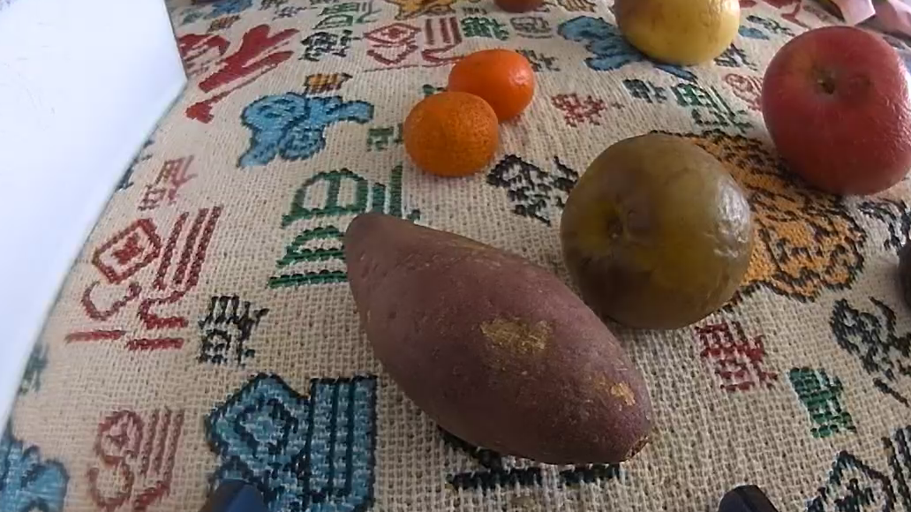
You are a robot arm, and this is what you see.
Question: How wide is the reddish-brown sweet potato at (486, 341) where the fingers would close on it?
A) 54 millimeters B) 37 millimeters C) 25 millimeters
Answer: B

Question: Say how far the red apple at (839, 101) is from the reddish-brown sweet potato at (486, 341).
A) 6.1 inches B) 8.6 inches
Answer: A

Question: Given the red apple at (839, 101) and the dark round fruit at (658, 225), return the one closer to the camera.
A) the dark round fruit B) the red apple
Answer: A

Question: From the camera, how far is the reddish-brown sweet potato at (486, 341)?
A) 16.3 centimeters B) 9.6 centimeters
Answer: B

